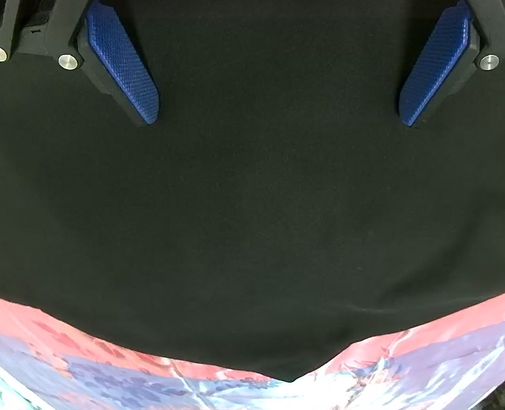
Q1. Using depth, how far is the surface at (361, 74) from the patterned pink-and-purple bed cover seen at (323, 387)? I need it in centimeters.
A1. 31.3

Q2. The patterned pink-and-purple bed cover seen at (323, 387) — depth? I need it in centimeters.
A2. 27.0

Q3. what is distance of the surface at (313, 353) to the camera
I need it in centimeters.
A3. 16.7

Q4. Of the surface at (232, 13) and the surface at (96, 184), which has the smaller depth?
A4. surface at (232, 13)

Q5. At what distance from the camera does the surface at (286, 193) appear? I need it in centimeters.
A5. 11.4

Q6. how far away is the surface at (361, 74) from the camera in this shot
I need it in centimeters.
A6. 8.8

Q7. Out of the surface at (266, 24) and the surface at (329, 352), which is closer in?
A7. surface at (266, 24)

